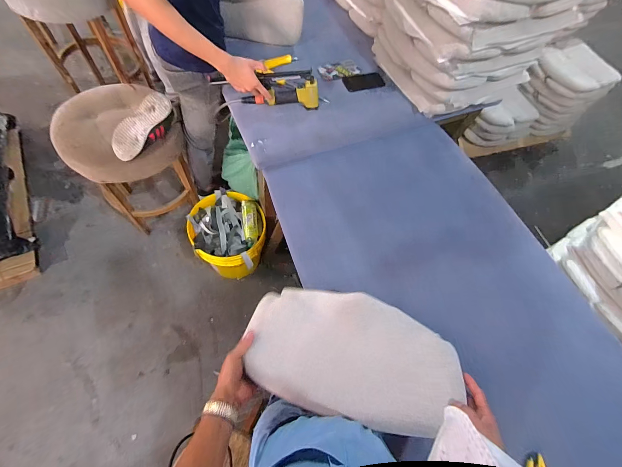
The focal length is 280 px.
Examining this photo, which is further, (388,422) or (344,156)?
(344,156)

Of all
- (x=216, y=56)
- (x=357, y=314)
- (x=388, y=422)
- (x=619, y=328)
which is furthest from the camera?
(x=619, y=328)

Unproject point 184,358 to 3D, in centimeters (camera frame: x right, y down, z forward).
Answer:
(-60.0, 59.4, 134.1)

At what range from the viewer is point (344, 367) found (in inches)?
21.87

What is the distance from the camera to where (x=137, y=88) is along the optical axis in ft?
3.967

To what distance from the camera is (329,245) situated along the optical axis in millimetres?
848

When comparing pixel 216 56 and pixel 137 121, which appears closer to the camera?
pixel 216 56

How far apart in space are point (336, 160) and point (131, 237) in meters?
1.246

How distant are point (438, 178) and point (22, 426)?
193.3 cm

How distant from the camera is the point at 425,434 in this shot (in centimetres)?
47.9

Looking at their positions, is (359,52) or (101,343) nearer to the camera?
(359,52)

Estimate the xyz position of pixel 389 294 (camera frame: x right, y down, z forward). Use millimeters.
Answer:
(221, 171, 789)

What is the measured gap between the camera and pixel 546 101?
6.630 feet

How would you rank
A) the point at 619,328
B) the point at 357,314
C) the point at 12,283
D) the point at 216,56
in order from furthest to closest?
the point at 12,283, the point at 619,328, the point at 216,56, the point at 357,314

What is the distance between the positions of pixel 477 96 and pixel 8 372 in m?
2.346

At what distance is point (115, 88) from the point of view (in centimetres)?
114.7

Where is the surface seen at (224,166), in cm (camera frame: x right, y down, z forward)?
(-39.0, -30.4, 127.3)

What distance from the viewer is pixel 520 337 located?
0.785 m

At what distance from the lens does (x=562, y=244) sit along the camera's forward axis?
1286mm

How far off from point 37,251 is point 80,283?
0.258 meters

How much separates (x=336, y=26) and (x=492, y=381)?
1.447m

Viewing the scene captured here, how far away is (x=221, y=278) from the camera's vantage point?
1490mm

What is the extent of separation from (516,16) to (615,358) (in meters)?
0.977
